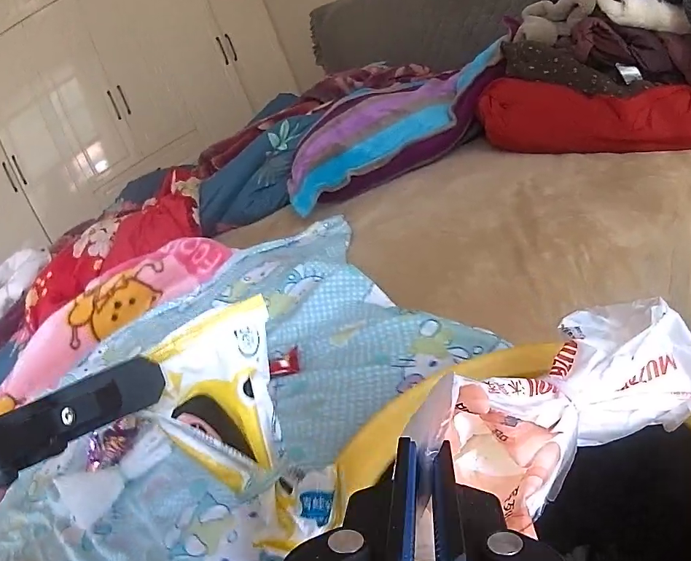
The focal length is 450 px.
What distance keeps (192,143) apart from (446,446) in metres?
3.084

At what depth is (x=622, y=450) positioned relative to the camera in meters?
0.234

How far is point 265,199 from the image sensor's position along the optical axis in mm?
1057

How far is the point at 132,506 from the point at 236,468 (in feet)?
0.971

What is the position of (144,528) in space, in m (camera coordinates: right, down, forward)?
(-0.192, 0.210, 0.329)

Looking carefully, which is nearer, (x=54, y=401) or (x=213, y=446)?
(x=54, y=401)

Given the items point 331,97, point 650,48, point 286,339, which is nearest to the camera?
point 286,339

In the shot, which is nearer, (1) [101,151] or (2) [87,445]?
(2) [87,445]

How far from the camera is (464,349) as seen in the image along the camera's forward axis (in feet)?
1.230

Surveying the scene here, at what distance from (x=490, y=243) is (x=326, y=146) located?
18.40 inches

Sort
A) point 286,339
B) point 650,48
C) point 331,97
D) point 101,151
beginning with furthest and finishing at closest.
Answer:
point 101,151, point 331,97, point 650,48, point 286,339

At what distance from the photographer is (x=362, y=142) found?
0.851m

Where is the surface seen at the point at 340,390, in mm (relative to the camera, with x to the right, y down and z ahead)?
(-6, 94, 378)

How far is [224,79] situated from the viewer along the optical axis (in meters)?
2.822

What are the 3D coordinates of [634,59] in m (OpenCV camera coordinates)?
(0.515, -0.449, 0.645)

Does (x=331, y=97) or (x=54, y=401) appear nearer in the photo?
(x=54, y=401)

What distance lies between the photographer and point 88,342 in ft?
2.420

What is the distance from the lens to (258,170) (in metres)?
1.069

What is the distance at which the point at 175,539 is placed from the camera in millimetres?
305

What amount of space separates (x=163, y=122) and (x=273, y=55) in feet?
3.010

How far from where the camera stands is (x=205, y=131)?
2.852 m

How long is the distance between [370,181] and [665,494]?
0.757 meters

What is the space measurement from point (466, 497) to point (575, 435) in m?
0.071
